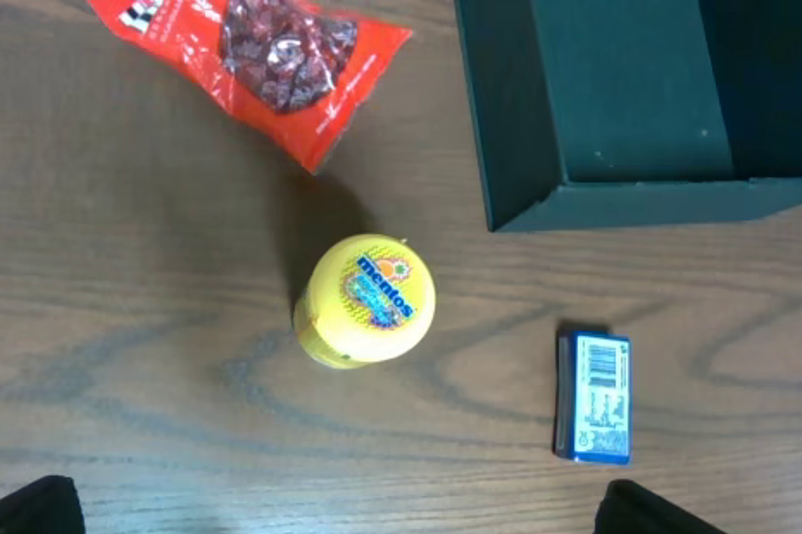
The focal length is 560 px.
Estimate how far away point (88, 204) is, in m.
0.32
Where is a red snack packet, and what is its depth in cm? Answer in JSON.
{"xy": [288, 61], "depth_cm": 31.9}
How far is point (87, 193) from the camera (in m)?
0.32
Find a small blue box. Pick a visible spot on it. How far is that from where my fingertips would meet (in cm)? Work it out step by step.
Where the fingertips would meet: pixel (328, 508), depth ≈ 9.5 cm
Small blue box: pixel (595, 353), depth ≈ 33.2 cm
Ahead = object depth − fingertip depth = 33.2 − 9.5 = 23.7 cm
Right of the fingertips ≈ 15.7 cm
Down from the fingertips ≈ -0.8 cm
Distance = √(ahead² + right² + down²) = √(23.7² + 15.7² + (-0.8)²) = 28.4 cm
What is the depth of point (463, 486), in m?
0.33
